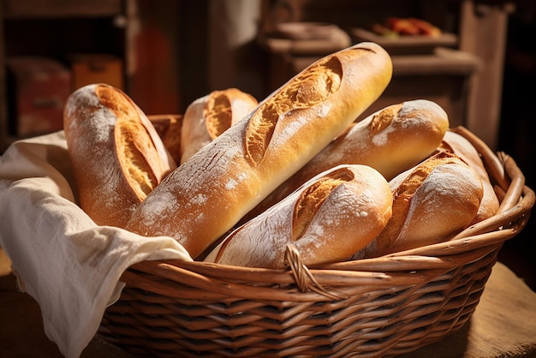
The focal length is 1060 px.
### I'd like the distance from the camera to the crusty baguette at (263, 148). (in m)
1.121

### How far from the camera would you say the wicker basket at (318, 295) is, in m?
0.909

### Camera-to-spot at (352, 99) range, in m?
1.193

